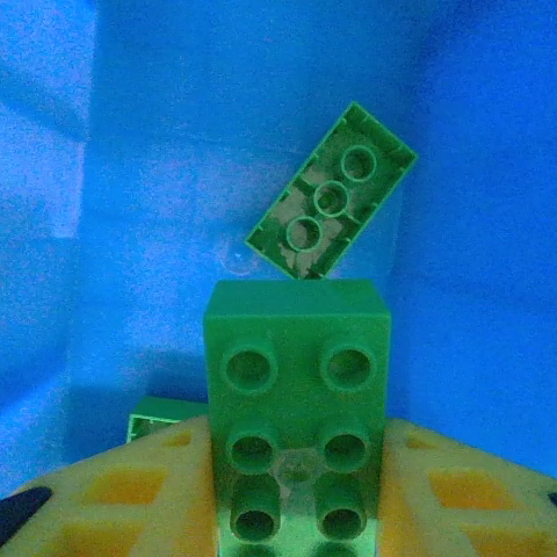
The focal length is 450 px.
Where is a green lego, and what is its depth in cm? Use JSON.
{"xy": [297, 395], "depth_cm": 7.7}
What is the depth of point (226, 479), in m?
0.08
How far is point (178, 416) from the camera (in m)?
0.17
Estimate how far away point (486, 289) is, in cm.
11.8
